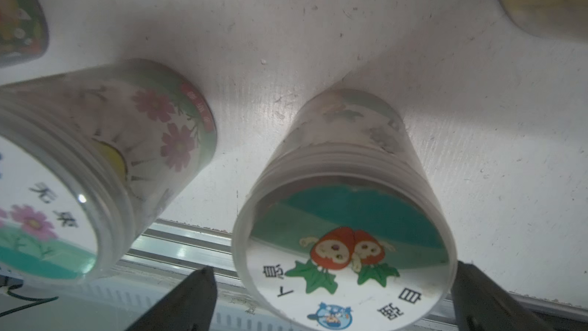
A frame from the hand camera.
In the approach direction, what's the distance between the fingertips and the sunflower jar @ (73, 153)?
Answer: About 16 millimetres.
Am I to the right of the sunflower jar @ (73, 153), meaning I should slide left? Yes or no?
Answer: Yes.
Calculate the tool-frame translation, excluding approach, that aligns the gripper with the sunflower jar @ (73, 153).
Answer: Left by 91 millimetres / up by 41 millimetres.
